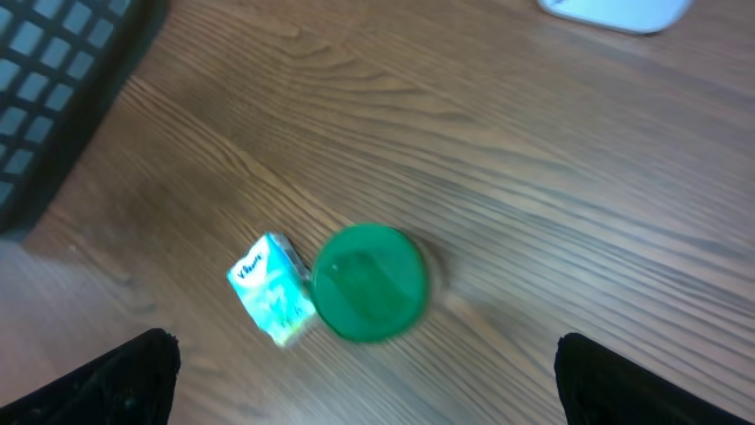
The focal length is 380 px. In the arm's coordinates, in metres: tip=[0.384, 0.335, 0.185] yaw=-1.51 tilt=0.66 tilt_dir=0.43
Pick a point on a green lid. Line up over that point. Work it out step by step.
Green lid: at (371, 283)
Going straight down, the gripper lands at: (445, 305)
Gap right in the picture ≈ -0.032 m
Gap up in the picture ≈ 0.016 m
Picture right, in the arm's axes = (cos(yaw), sin(yaw)) = (cos(-1.51), sin(-1.51)) = (0.061, -0.998)
Picture up, in the arm's axes = (-sin(yaw), cos(yaw)) = (0.998, 0.061)
Move = gap right * picture right + gap up * picture up = -0.032 * (0.061, -0.998) + 0.016 * (0.998, 0.061) = (0.014, 0.033) m
Goal = tip + move = (0.384, 0.335) + (0.014, 0.033) = (0.398, 0.368) m
Length of the move = sqrt(0.014^2 + 0.033^2) = 0.036 m
Lined up before moving (within 0.02 m)? 0.036 >= 0.02, so no
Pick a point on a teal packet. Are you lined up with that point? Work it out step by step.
Teal packet: at (268, 276)
Going straight down, the gripper lands at: (445, 305)
Gap right in the picture ≈ -0.130 m
Gap up in the picture ≈ 0.020 m
Picture right, in the arm's axes = (cos(yaw), sin(yaw)) = (cos(-1.51), sin(-1.51)) = (0.061, -0.998)
Picture up, in the arm's axes = (-sin(yaw), cos(yaw)) = (0.998, 0.061)
Move = gap right * picture right + gap up * picture up = -0.130 * (0.061, -0.998) + 0.020 * (0.998, 0.061) = (0.012, 0.131) m
Goal = tip + move = (0.384, 0.335) + (0.012, 0.131) = (0.396, 0.466) m
Length of the move = sqrt(0.012^2 + 0.131^2) = 0.132 m
Lined up (within 0.02 m)? 0.132 >= 0.02, so no
